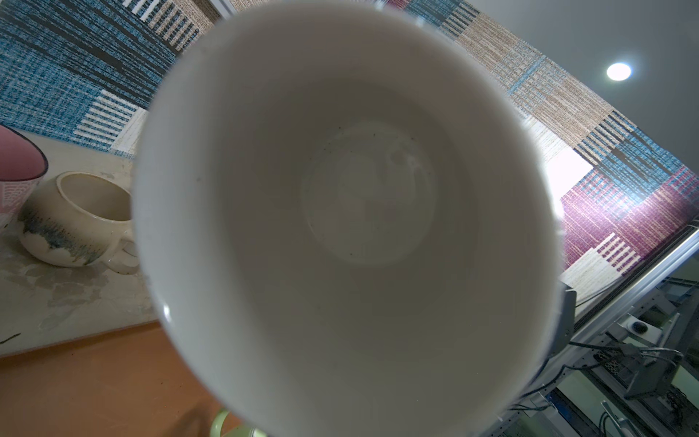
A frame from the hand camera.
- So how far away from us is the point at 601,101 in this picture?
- 631 millimeters.
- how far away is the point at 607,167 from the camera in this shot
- 624 millimeters.
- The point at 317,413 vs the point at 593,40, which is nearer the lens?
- The point at 317,413.
